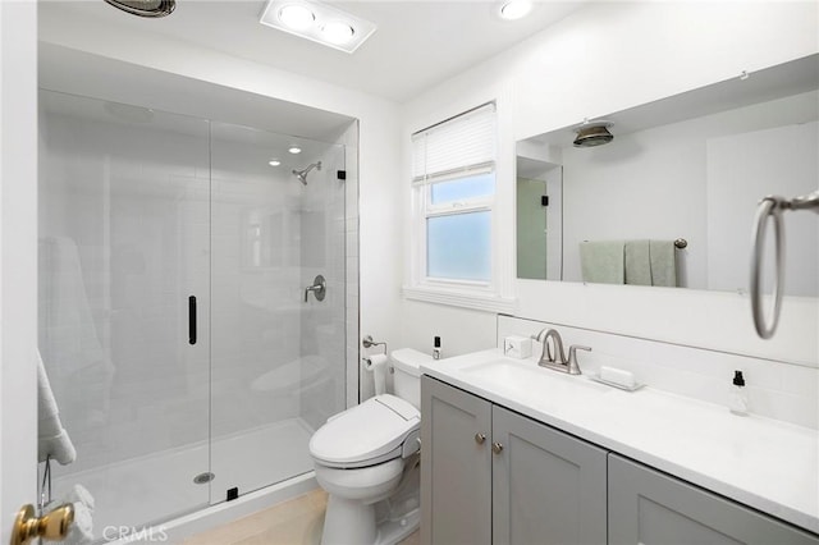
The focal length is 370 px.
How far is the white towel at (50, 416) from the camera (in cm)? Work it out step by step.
Edge pixels: (39, 351), (40, 461)
True size: about 27.0 cm
Apparent size = sqrt((40 - 39)^2 + (461 - 351)^2) = 110 px
Depth = focal length * true size / apparent size = 370 * 27.0 / 110 = 90.8 cm
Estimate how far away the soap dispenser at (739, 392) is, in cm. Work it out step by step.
Edge pixels: (734, 370), (740, 415)
True size: about 13.4 cm
Apparent size = sqrt((740 - 734)^2 + (415 - 370)^2) = 45 px
Depth = focal length * true size / apparent size = 370 * 13.4 / 45 = 110.2 cm
